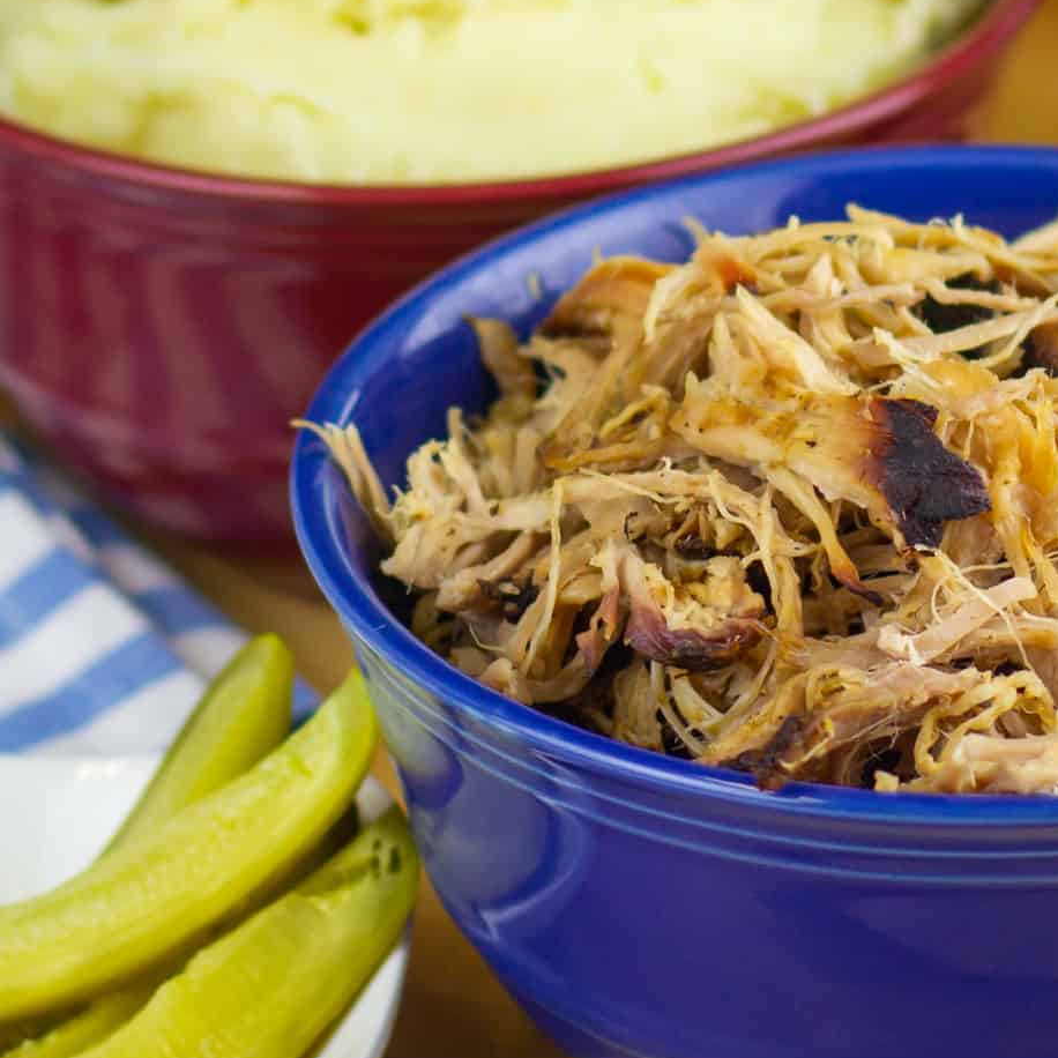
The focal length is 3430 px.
<question>please estimate depth for the pickle spear @ (218, 735)
Measure in inches.</question>
<answer>19.2</answer>
